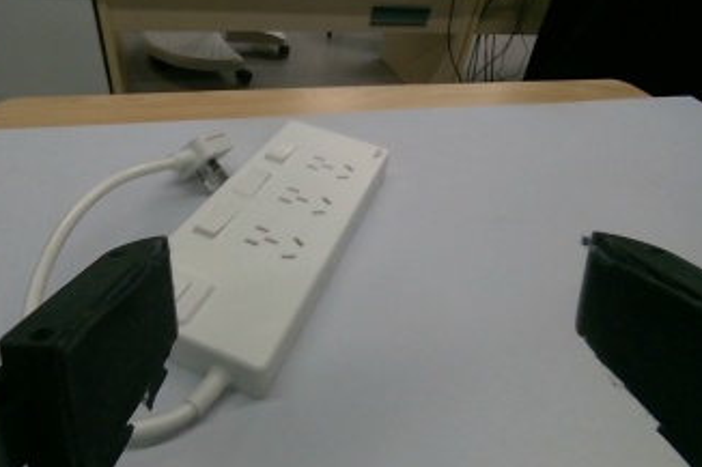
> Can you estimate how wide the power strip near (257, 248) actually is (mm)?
Something like 88mm.
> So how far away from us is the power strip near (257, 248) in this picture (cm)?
Estimated at 26.2cm.
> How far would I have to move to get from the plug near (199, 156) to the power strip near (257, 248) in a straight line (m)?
approx 0.090m
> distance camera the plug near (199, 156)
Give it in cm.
Roughly 31.1cm.
